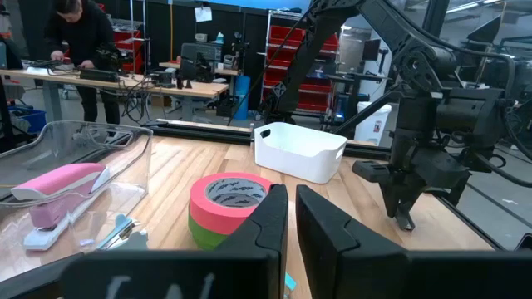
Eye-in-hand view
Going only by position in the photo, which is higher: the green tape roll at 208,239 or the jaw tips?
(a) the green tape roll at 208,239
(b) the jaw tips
b

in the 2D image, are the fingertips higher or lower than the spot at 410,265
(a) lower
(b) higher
b

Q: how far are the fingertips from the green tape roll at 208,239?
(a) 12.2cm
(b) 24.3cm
b

